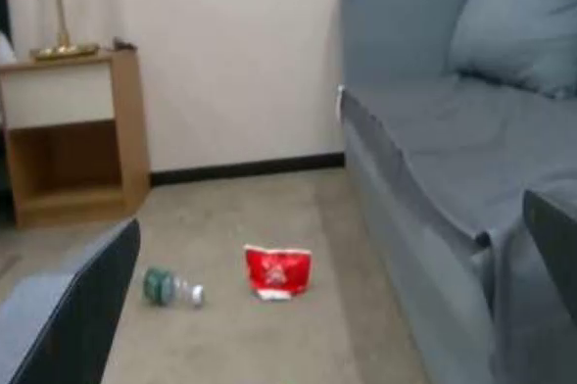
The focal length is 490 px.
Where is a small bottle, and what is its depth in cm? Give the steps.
Location: (163, 285)
Edges: (142, 282), (203, 298)
Apparent size = sqrt((203 - 142)^2 + (298 - 282)^2) = 63 px
Actual size ≈ 15.1 cm
Depth = focal length * actual size / apparent size = 490 * 15.1 / 63 = 117.4 cm
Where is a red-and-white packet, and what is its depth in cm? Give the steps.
Location: (280, 273)
Edges: (249, 272), (308, 277)
Apparent size = sqrt((308 - 249)^2 + (277 - 272)^2) = 59 px
Actual size ≈ 14.4 cm
Depth = focal length * actual size / apparent size = 490 * 14.4 / 59 = 119.6 cm
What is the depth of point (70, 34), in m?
1.915
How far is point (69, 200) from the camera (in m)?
1.715
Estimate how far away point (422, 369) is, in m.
0.884
